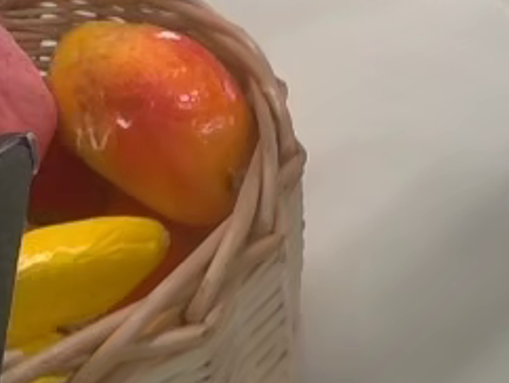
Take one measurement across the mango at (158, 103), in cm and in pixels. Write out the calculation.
Physical span ≈ 5.5 cm
Opposite edges: (107, 181), (198, 44)
Span in pixels = √((198 - 107)² + (181 - 44)²) = 164 px
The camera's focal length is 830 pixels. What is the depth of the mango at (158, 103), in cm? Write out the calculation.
Depth = focal length · physical span / span in pixels = 830 · 5.5 / 164 = 27.8 cm
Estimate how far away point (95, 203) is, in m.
0.292
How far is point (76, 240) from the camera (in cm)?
24.8
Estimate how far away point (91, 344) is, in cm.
17.3
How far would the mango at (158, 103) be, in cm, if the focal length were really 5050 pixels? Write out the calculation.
Depth = focal length · physical span / span in pixels = 5050 · 5.5 / 164 = 169.4 cm
